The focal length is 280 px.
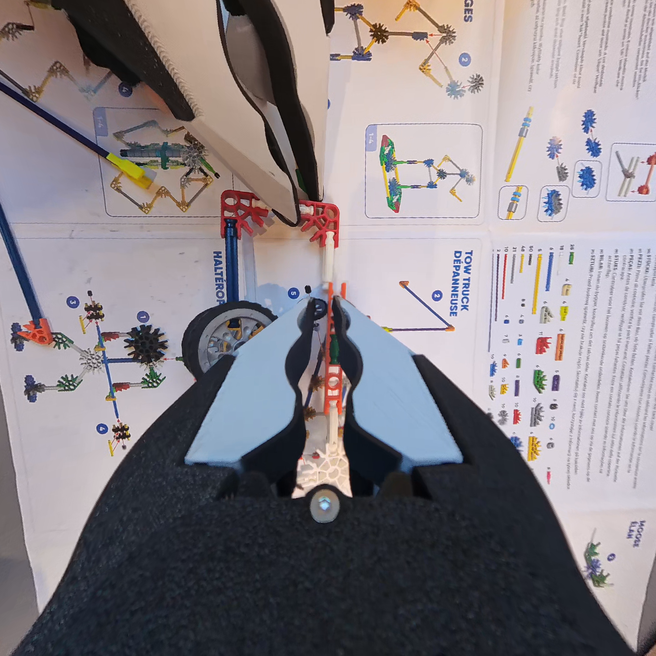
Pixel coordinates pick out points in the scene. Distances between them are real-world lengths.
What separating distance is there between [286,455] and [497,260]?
169 millimetres

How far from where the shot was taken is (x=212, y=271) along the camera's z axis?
16.1 centimetres

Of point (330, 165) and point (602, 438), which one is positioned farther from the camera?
point (602, 438)

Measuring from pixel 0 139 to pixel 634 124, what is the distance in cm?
35.4

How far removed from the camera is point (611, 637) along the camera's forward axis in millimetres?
41

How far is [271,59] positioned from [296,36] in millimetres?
14

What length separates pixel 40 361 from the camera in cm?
16.1

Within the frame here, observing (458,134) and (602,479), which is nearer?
(458,134)

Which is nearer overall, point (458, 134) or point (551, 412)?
point (458, 134)

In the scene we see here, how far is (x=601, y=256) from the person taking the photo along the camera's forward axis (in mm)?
172

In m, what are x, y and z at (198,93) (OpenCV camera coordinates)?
(-0.043, -0.078, 0.091)

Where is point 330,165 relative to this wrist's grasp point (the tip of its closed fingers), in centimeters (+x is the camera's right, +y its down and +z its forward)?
(0.1, -7.8, 0.4)

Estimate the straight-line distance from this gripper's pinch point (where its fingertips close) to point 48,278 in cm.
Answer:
15.8

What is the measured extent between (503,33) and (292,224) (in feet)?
0.52

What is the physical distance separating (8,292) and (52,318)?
2.6cm

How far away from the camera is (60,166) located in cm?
14.8

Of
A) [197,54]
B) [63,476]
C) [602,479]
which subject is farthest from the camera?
[602,479]

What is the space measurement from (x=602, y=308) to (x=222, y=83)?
238 mm

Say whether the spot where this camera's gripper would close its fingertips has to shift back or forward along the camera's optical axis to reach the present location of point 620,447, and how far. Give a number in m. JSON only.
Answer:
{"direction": "forward", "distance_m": 0.037}

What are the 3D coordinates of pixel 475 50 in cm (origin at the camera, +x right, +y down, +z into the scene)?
(8.2, -15.4, 15.2)

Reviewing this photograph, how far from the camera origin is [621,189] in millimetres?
167

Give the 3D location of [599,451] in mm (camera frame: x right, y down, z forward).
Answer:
(187, 85, 190)

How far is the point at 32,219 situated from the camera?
0.15 metres

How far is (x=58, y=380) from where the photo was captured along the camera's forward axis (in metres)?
0.16

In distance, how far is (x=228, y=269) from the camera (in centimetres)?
14.6

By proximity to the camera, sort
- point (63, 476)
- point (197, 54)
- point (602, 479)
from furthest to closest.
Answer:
1. point (602, 479)
2. point (63, 476)
3. point (197, 54)

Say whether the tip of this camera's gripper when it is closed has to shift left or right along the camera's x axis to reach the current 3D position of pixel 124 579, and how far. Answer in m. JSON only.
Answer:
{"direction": "left", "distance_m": 0.032}
